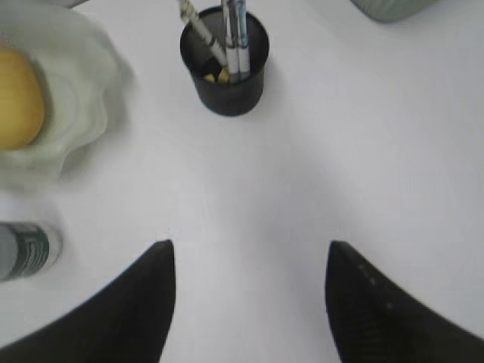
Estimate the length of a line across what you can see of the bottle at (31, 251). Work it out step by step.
Physical size ≈ 5.2 cm
Endpoints: (31, 222), (31, 274)
Size in the image = 274 - 222 = 52 px
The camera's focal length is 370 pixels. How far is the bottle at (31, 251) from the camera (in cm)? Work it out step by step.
Depth = focal length × physical size / size in the image = 370 × 5.2 / 52 = 37.0 cm
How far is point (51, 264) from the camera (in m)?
0.39
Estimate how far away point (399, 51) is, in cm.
44.2
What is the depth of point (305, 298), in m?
0.40
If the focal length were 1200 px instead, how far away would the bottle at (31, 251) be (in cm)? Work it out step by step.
Depth = focal length × physical size / size in the image = 1200 × 5.2 / 52 = 120.0 cm
